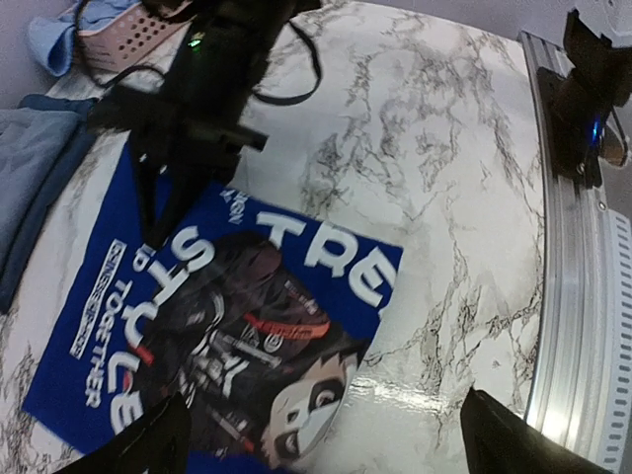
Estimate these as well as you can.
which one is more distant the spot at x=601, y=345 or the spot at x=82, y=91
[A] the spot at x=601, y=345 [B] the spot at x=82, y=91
B
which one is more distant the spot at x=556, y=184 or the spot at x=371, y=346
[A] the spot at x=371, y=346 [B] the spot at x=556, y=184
B
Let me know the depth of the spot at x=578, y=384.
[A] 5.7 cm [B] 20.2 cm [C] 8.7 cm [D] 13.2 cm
B
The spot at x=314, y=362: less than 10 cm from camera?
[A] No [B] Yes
A
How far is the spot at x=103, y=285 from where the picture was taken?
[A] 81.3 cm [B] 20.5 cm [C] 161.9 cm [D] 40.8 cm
B
